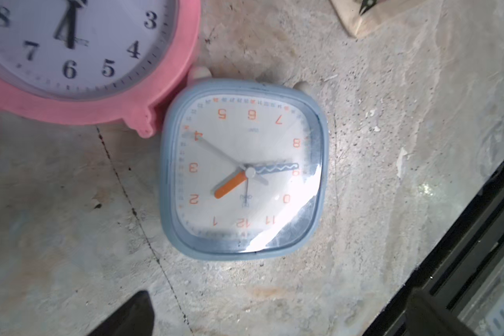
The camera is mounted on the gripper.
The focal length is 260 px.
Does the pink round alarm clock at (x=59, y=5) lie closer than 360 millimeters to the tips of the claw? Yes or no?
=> yes
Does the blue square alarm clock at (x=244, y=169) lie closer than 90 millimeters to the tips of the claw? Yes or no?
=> yes
